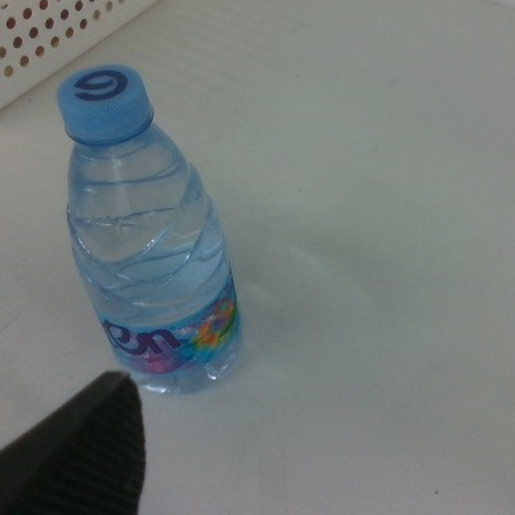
1. Shift the hand to face the blue cap @ x=104, y=106: how much over and up or down? Report lengths in mm.
Left 84 mm, up 22 mm
2. how much further does the gripper need to advance to be level with the bottle @ x=147, y=237
Report lengths in mm.
169 mm
3. Tell me the along-axis distance from the gripper's tips to the blue cap @ x=104, y=106. Report lengths in mm.
156 mm
4. Determine whether the gripper is lined up with the bottle @ x=147, y=237 to a tolerance of 30 mm. Reply YES or NO.
NO
